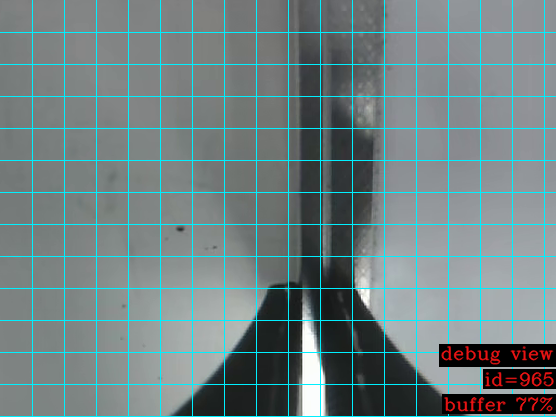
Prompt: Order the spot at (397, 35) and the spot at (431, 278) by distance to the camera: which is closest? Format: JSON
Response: {"answer": "spot at (397, 35)"}

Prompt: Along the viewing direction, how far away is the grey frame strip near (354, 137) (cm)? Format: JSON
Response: {"answer_cm": 11.1}

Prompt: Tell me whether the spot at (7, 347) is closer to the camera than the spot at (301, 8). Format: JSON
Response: {"answer": false}

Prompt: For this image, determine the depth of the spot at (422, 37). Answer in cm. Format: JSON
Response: {"answer_cm": 10.4}

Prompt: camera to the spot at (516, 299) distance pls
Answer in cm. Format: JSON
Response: {"answer_cm": 12.7}

